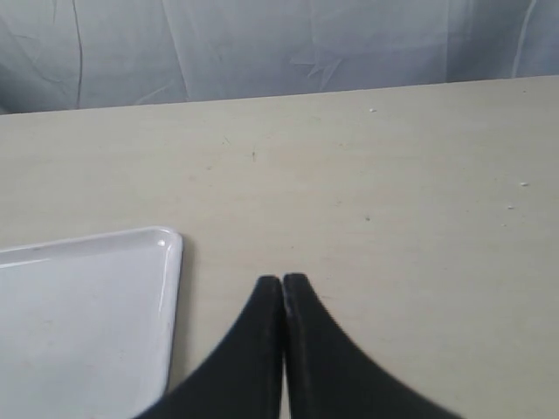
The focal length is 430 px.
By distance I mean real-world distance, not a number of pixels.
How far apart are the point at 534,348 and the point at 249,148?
0.38m

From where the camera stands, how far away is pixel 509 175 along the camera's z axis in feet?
1.51

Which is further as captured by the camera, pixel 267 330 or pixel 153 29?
pixel 153 29

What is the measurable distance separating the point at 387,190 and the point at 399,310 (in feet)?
0.52

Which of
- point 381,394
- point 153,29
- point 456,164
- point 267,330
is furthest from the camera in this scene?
point 153,29

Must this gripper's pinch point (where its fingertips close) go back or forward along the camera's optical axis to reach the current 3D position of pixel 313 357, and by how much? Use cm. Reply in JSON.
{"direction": "back", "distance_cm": 4.4}

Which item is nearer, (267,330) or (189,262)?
(267,330)

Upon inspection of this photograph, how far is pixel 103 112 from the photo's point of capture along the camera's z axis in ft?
2.33

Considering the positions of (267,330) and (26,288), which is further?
(26,288)

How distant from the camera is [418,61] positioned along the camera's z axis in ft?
2.56

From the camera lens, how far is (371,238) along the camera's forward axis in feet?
1.30

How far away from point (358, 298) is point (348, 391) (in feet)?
0.94

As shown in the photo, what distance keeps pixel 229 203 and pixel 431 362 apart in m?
0.25

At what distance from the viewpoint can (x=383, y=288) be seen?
0.35m

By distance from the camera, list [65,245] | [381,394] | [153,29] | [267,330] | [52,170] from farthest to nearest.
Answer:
[153,29] → [52,170] → [65,245] → [267,330] → [381,394]

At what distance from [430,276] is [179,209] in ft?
0.86

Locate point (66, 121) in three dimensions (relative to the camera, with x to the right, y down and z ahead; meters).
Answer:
(-0.335, -0.111, 0.690)

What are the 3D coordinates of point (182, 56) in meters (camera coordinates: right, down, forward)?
(-0.181, -0.258, 0.825)

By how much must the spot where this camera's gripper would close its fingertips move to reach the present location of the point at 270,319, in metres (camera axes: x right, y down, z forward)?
(-0.003, -0.007, -0.029)

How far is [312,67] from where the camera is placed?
80.9cm

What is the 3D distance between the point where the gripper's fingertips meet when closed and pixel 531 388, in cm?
23.7

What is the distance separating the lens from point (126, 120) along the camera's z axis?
0.67 metres

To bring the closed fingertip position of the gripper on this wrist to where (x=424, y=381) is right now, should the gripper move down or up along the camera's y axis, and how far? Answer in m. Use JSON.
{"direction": "down", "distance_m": 0.090}

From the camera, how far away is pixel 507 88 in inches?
25.16

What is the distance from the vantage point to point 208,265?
0.39 m

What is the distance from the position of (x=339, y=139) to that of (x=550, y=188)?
240 mm

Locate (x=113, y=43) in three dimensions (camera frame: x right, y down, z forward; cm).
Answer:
(-31.1, -28.2, 82.5)
